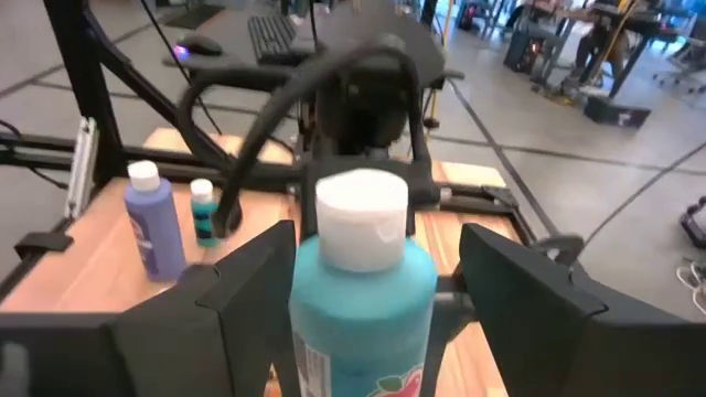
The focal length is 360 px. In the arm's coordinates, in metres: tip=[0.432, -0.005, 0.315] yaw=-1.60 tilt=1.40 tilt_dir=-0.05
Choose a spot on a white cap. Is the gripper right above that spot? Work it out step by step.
White cap: pixel (361, 216)
Where the gripper would land: (384, 261)
Gap right in the picture ≈ -0.009 m
Gap up in the picture ≈ 0.004 m
Picture right, in the arm's axes = (cos(yaw), sin(yaw)) = (cos(-1.60), sin(-1.60)) = (-0.029, -1.000)
Picture up, in the arm's axes = (-sin(yaw), cos(yaw)) = (1.000, -0.029)
Move = gap right · picture right + gap up · picture up = -0.009 · (-0.029, -1.000) + 0.004 · (1.000, -0.029) = (0.004, 0.009) m
Goal = tip + move = (0.432, -0.005) + (0.004, 0.009) = (0.436, 0.004) m
Distance to move = √(0.004² + 0.009²) = 0.010 m
Lined up (within 0.02 m)? 0.010 < 0.02, so yes
